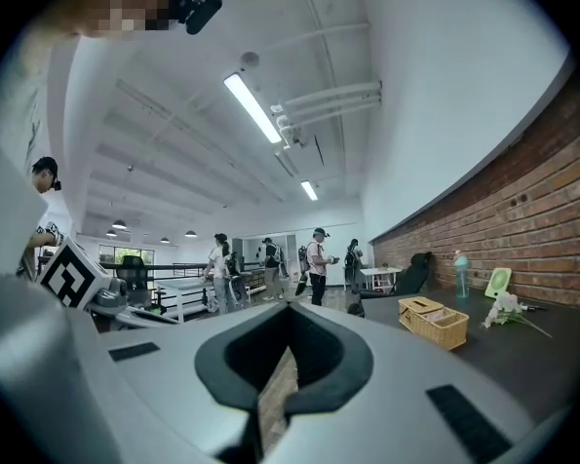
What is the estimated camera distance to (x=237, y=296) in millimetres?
2349

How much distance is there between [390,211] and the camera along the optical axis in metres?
2.00

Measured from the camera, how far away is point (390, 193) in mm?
1874

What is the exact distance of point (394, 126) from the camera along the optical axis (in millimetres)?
1198

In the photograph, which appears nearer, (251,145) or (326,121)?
(326,121)

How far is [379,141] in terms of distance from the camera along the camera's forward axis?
178.4 centimetres

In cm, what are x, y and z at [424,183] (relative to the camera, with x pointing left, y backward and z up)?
(-114.1, -96.3, 41.1)

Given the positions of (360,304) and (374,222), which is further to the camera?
(374,222)

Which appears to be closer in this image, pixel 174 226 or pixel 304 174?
pixel 304 174

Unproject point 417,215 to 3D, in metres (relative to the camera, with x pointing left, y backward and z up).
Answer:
(-1.481, -1.396, 0.187)

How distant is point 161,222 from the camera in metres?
5.68

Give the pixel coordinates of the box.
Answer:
(432, 321)

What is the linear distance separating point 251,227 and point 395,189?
552.4 centimetres

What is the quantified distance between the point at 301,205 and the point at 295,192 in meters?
0.62

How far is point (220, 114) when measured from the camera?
198.7 centimetres

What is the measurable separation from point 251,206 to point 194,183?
8.759 feet

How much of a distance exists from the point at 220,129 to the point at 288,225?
409.7cm

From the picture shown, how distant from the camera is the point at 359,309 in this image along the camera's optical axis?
4.424 ft
